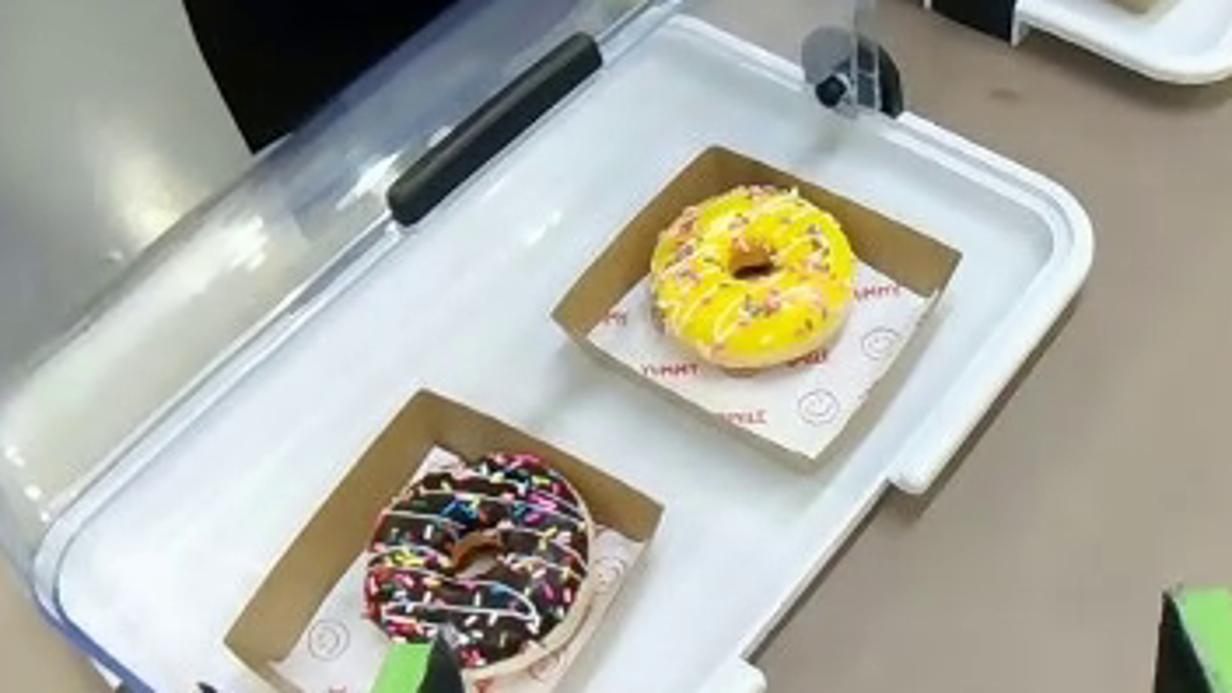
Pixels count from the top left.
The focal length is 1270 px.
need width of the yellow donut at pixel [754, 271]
Around 3.6 inches, I'd say.
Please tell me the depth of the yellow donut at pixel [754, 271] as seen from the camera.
About 23.0 inches.
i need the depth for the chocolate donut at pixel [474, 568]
About 18.6 inches.
